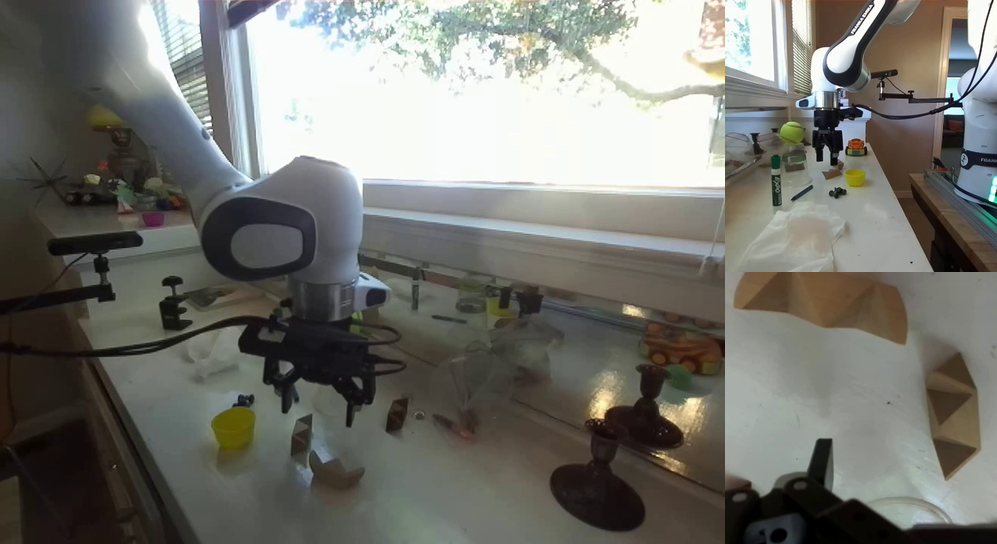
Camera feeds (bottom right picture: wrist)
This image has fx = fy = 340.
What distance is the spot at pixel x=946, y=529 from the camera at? 96 mm
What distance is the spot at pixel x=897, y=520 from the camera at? 215 mm
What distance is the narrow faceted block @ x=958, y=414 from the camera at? 161 mm
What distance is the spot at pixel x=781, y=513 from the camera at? 112 mm
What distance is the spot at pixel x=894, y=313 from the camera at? 141 mm
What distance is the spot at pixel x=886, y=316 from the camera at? 141 mm
